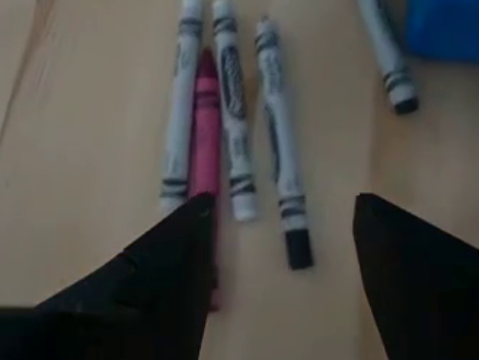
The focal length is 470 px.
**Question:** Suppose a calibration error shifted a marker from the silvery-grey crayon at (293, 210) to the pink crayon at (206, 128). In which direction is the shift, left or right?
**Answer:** Left.

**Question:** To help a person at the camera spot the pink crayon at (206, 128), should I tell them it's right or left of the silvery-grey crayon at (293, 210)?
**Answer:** Left.

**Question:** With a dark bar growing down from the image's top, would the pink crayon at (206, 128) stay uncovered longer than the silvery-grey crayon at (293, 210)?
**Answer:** No.

